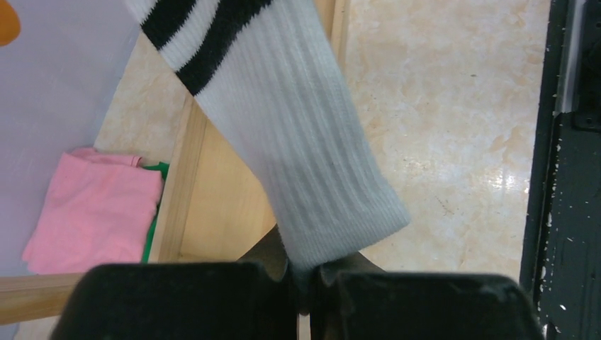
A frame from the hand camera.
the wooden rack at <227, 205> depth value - 0.466 meters
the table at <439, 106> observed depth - 0.436 meters
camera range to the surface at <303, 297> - 0.088 meters
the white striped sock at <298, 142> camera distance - 0.077 meters
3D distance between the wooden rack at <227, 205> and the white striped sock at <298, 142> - 0.411 meters
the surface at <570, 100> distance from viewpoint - 0.398 meters
